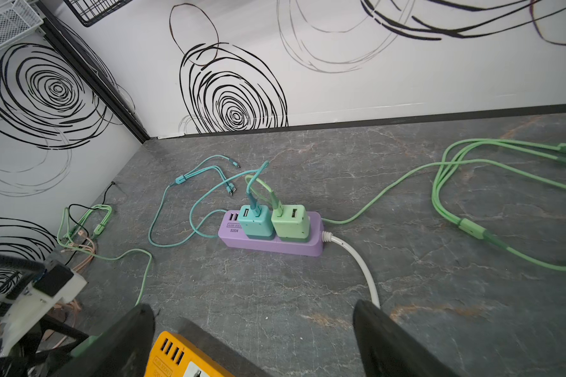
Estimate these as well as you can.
> From the gripper, is the teal charger seen at x=258, y=229 toward the right or left edge of the image?
right
> Right or left? Which way must the orange power strip seen at x=177, y=363 be moved for it to appear horizontally centred in the photo?
right
> Out of reach or not: with a 16 centimetres straight-line reach from the fingertips, is the purple power strip seen at x=231, y=233 out of reach?
yes
> Hey, if I want the gripper to line up with the orange power strip seen at x=177, y=363, should it head down or up in the picture?
down
> To reach the teal charger seen at x=258, y=229 in this image, which way should the orange power strip seen at x=177, y=363 go vertically?
up
